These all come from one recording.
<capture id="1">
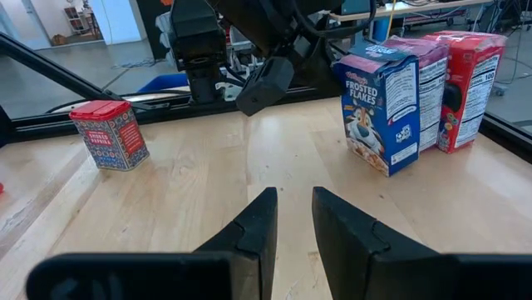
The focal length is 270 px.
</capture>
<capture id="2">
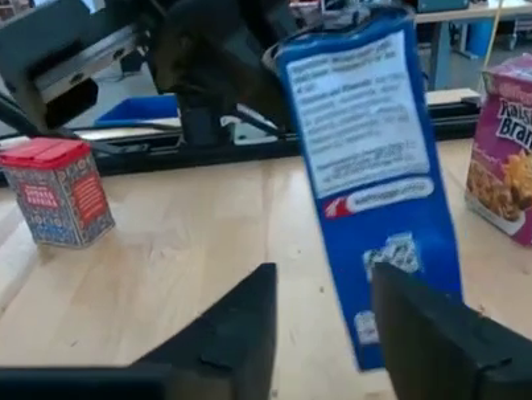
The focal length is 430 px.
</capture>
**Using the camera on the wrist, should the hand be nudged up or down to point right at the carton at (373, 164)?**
up

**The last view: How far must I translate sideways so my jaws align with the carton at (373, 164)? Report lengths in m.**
right: 0.016 metres

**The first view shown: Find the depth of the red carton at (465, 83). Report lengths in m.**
around 0.264 metres

